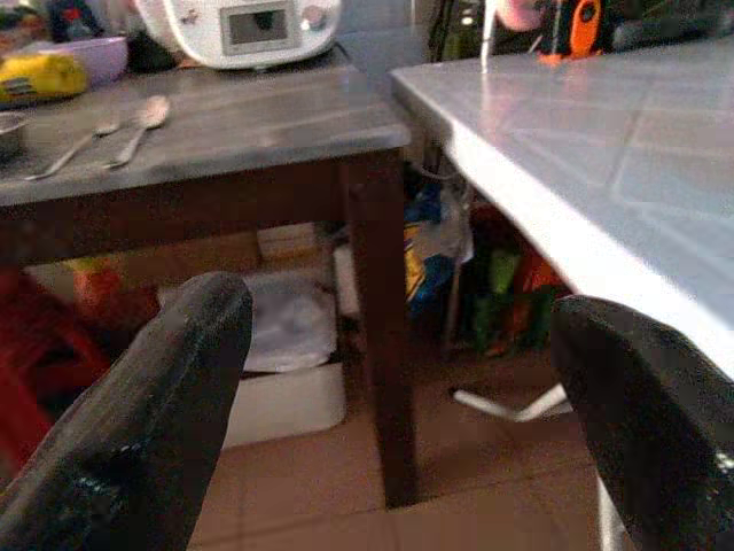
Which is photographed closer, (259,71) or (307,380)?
(259,71)

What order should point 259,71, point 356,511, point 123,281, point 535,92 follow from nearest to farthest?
point 535,92 < point 259,71 < point 356,511 < point 123,281

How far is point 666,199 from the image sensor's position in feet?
0.890

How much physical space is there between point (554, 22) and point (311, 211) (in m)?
0.442

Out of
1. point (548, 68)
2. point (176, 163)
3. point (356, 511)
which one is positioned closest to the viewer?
point (176, 163)

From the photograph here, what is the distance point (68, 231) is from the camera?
1.465 feet

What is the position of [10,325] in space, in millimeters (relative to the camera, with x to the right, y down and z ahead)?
(-596, 87, 759)

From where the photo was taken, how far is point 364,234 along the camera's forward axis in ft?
1.678

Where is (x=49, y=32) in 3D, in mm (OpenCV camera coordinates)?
(-587, -441, 841)

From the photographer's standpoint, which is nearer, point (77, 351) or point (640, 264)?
point (640, 264)

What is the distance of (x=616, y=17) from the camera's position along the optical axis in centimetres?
63.6

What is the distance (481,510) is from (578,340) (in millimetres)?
873

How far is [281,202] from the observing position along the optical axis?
0.474 m

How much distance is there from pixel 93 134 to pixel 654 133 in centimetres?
55.8

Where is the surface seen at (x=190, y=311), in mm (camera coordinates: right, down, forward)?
(-30, 7, 78)

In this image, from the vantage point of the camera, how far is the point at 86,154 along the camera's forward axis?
45.5cm

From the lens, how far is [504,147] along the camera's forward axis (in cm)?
37.8

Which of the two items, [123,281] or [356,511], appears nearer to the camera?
[356,511]

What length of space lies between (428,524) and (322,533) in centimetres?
19.2

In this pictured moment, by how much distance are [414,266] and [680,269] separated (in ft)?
2.076

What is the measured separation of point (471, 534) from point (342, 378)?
36.8 cm

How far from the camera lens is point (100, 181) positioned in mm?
408

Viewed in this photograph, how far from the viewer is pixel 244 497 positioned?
891mm
